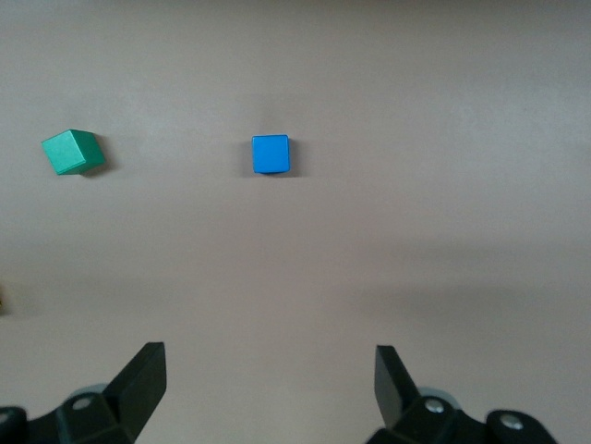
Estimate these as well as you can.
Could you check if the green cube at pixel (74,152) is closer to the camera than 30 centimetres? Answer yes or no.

No.

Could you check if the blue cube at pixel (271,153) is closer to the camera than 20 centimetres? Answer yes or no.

No.

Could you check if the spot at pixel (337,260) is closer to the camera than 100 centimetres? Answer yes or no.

Yes.

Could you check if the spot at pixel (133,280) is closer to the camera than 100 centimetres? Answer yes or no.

Yes.

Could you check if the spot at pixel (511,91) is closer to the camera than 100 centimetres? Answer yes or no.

Yes.

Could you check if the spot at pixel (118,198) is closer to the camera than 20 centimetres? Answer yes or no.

No.

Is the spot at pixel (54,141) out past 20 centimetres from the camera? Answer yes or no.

Yes.

